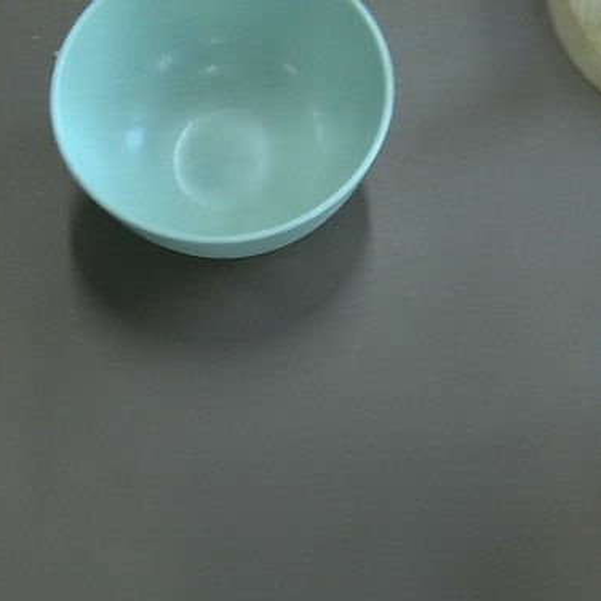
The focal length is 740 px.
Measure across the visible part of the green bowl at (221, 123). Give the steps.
Physical size ≈ 12.8 cm
Opposite edges: (53, 128), (387, 128)
Size in the image = 387 - 53 = 334 px
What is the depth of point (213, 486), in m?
0.31
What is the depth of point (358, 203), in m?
0.34
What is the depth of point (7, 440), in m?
0.32
